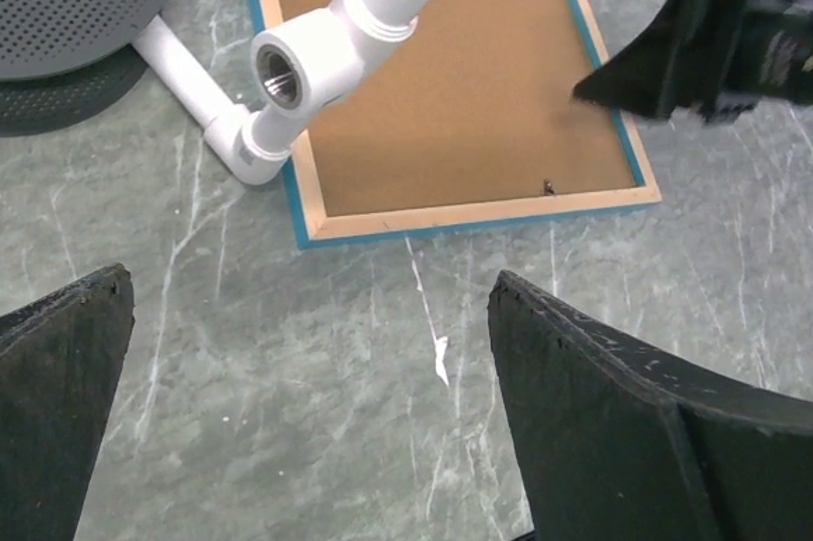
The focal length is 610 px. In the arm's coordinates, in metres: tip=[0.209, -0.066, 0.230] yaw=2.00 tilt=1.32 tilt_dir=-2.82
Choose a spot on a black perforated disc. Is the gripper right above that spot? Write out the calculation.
Black perforated disc: pixel (37, 105)
Going straight down, the gripper lands at: (170, 384)
Gap right in the image ≈ -0.096 m
Gap up in the image ≈ 0.148 m
Image right, in the arm's axes = (cos(yaw), sin(yaw)) = (cos(2.00), sin(2.00)) = (-0.416, 0.909)
Image up, in the arm's axes = (-sin(yaw), cos(yaw)) = (-0.909, -0.416)
Move = gap right × image right + gap up × image up = -0.096 × (-0.416, 0.909) + 0.148 × (-0.909, -0.416) = (-0.095, -0.149) m
New position = tip + move = (0.209, -0.066) + (-0.095, -0.149) = (0.114, -0.215) m
Length of the move = √((-0.095)² + (-0.149)²) = 0.177 m
Lined up (within 0.02 m)? 0.177 ≥ 0.02, so no
